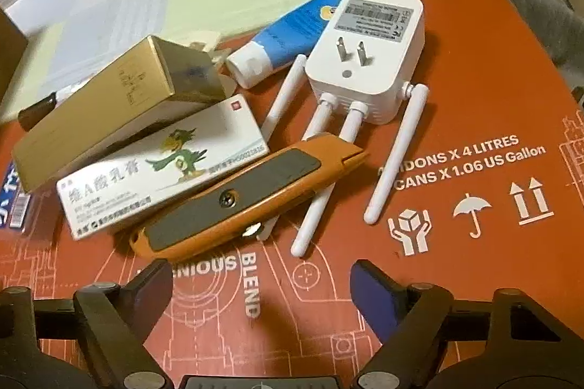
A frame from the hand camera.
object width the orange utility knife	30 millimetres
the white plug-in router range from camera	224 millimetres
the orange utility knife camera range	208 millimetres
